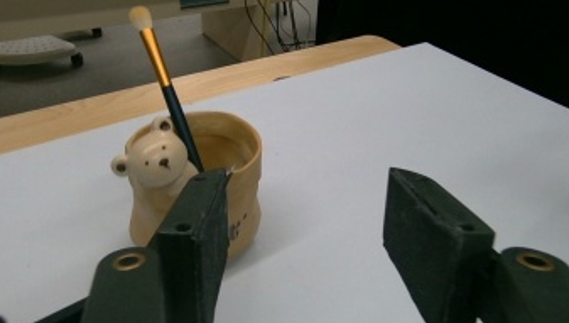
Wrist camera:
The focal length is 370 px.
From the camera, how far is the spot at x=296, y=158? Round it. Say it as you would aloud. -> thirty-three centimetres
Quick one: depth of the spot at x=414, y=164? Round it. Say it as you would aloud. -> thirty-four centimetres
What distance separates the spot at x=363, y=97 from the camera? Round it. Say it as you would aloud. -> forty-three centimetres
